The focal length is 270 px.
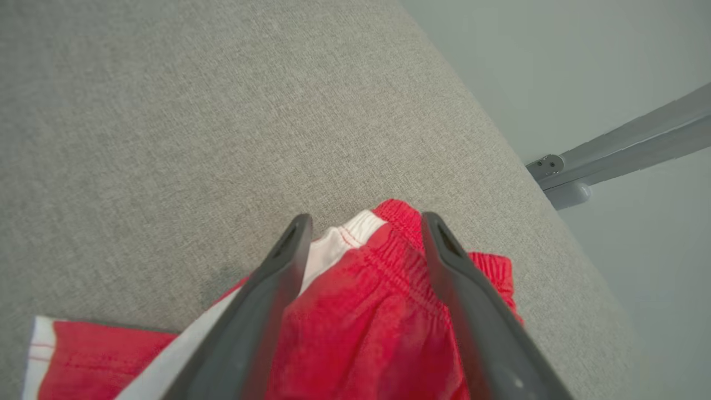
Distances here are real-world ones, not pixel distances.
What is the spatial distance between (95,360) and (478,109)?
0.304m

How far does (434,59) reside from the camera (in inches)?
9.99

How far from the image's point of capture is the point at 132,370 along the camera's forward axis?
0.351 feet

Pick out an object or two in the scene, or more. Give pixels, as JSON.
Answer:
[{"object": "gathered elastic waistband", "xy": [389, 245]}]

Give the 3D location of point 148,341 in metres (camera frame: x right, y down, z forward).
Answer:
(-0.087, 0.059, 0.112)

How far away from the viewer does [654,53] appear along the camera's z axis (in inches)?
12.54

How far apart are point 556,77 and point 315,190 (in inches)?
17.95

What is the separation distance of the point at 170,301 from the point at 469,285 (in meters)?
0.132

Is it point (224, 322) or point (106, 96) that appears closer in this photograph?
point (224, 322)

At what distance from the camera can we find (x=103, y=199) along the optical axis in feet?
0.430

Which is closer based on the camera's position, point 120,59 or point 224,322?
point 224,322

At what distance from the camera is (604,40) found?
0.351 metres

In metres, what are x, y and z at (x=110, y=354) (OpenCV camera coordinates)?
(-0.099, 0.063, 0.107)

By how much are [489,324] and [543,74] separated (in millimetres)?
505

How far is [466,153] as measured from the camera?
22.3cm

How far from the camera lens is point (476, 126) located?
0.796 feet

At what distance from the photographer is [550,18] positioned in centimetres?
38.4

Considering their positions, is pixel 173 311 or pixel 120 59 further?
pixel 120 59
